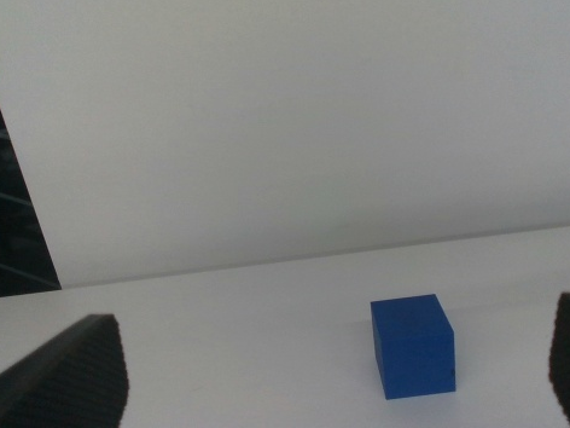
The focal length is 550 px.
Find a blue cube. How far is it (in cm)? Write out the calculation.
Position in the image: (413, 329)
Edges: (408, 298), (420, 394)
Size in pixels = sqrt((420 - 408)^2 + (394 - 298)^2) = 97 px
Real size: about 6.8 cm
Depth = focal length * real size / size in pixels = 550 * 6.8 / 97 = 38.6 cm
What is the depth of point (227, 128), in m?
0.58
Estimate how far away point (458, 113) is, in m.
0.59
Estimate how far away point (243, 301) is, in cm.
53.7
